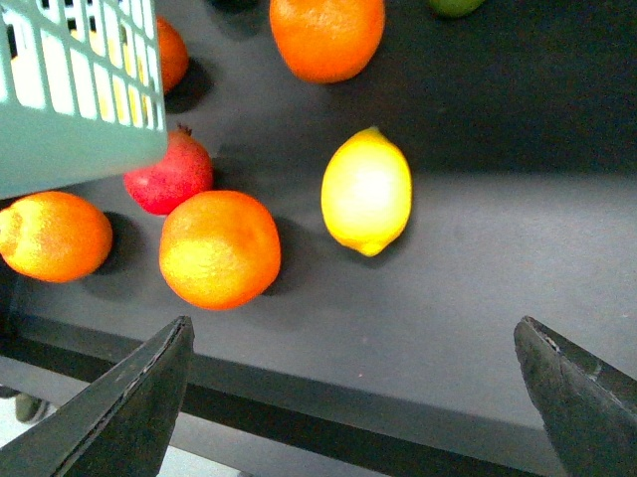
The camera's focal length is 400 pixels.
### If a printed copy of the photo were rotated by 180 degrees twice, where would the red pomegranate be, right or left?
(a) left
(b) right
a

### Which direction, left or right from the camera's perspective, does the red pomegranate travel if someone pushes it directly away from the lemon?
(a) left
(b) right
a

